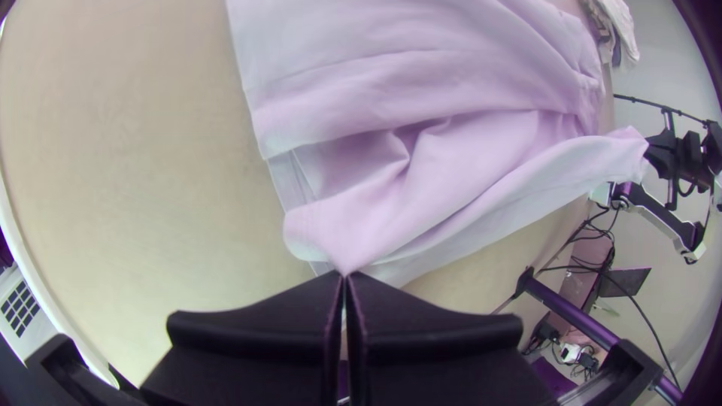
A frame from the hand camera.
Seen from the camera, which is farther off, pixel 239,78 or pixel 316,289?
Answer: pixel 239,78
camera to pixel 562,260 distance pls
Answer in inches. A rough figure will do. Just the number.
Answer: 17
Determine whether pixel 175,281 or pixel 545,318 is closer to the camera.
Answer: pixel 175,281
